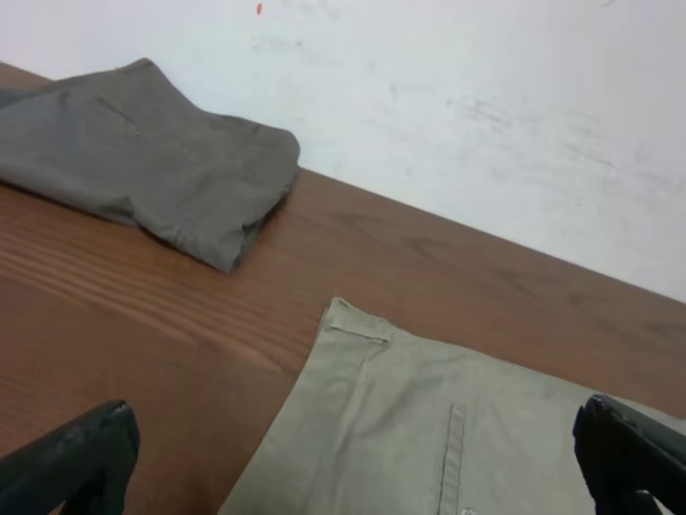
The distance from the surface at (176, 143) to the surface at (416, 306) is 30.4 centimeters.
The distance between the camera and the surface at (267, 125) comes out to 59.1 centimeters.
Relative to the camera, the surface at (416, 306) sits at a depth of 43.0 centimeters.
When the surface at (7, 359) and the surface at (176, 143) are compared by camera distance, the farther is the surface at (176, 143).
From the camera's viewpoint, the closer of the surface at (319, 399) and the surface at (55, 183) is the surface at (319, 399).
